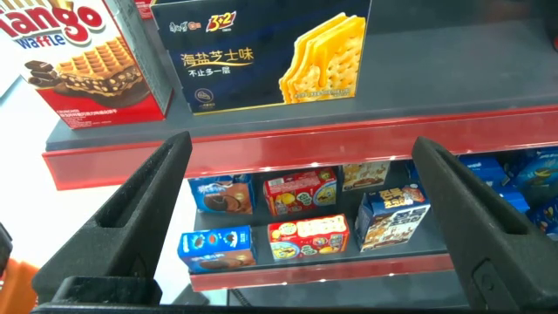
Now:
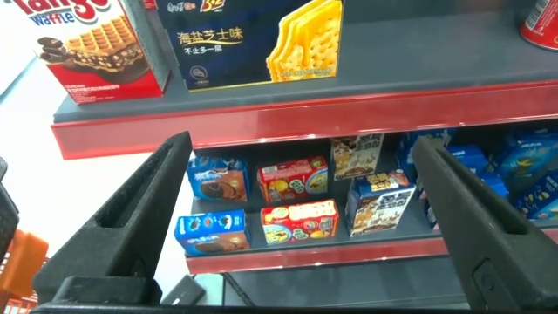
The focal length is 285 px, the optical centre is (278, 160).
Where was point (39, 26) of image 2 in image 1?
[26, 49]
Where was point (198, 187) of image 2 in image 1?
[201, 199]
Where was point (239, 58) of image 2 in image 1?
[248, 79]
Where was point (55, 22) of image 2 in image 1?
[43, 44]
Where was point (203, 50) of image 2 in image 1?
[209, 72]
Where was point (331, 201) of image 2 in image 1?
[341, 217]
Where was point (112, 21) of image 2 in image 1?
[107, 43]
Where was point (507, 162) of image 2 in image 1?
[524, 173]
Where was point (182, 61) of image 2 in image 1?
[186, 83]
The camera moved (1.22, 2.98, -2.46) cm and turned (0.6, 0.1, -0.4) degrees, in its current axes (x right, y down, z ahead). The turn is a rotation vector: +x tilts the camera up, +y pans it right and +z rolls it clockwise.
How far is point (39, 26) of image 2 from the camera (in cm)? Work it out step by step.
Match in image 1: (26, 49)
Lens distortion: small
Without the rotation = (26, 49) rotated by (-0.6, -0.1, 0.4) degrees = (27, 51)
Shift in y = 51 − 26 = 25 px
Pixels from centre = 51 − 160 = -109 px
Depth = (focal length × move down − pixels from centre × move ahead) / shift = (285 × 2.98 − (-109) × (-2.46)) / 25 = (849.3 − 268.14) / 25 = 581.16 / 25 = 23.2 cm
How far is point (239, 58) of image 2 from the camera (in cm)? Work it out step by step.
Match in image 1: (248, 79)
Lens distortion: small
Without the rotation = (248, 79) rotated by (-0.6, -0.1, 0.4) degrees = (248, 82)
Shift in y = 82 − 58 = 24 px
Pixels from centre = 82 − 160 = -78 px
Depth = (focal length × move down − pixels from centre × move ahead) / shift = (285 × 2.98 − (-78) × (-2.46)) / 24 = (849.3 − 191.88) / 24 = 657.42 / 24 = 27.4 cm
